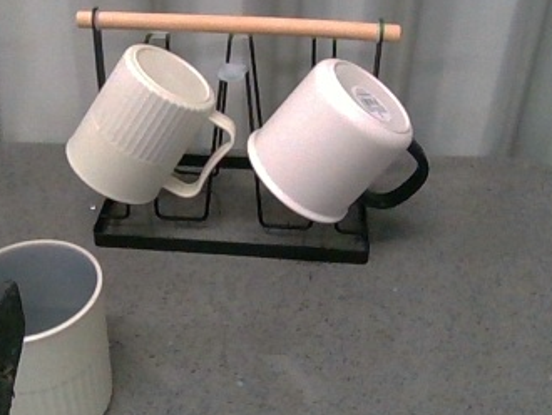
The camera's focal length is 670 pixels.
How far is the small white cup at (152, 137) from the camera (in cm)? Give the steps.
Actual size: about 11.5 cm
Opposite edges: (112, 198), (197, 71)
Apparent size = sqrt((197 - 112)^2 + (198 - 71)^2) = 153 px
Distance = focal length * actual size / apparent size = 670 * 11.5 / 153 = 50.4 cm
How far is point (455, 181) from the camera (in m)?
0.648
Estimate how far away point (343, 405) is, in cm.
41.9
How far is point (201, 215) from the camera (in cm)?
58.3
